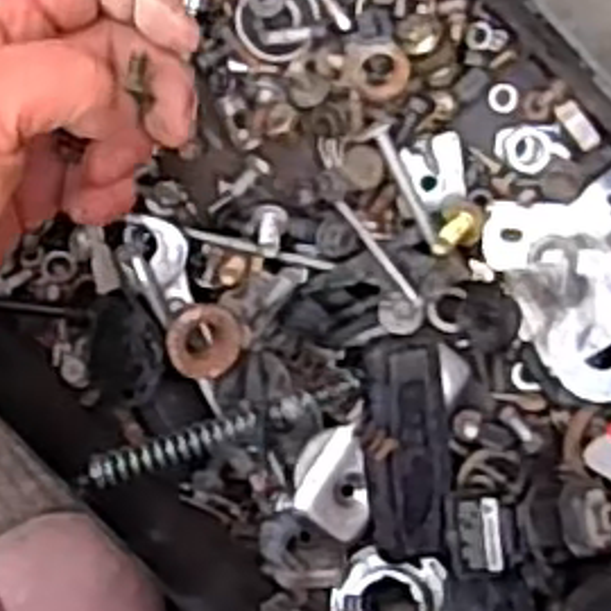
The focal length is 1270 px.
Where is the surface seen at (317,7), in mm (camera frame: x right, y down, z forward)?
(4, -105, 442)

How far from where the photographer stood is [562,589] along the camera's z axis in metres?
0.468

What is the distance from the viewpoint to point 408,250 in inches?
17.60

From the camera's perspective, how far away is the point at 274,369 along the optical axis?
44.5cm

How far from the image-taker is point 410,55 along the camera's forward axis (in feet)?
1.424

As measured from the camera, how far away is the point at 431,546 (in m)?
0.448

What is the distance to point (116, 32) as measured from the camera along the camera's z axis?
0.383 metres

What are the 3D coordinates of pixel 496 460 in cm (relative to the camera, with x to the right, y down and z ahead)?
(7.0, 5.7, 46.8)

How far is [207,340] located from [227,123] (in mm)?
78

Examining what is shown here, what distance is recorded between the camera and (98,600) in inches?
18.13

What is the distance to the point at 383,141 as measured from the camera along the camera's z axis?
1.446ft

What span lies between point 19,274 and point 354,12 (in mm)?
153

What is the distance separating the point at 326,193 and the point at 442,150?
0.045 meters

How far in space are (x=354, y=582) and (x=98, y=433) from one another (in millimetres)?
106

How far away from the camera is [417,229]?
0.449 m

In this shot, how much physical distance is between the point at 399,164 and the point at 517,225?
0.048m

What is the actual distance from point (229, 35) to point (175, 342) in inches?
4.35

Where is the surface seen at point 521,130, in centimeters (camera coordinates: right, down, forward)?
(7.7, -6.3, 45.0)
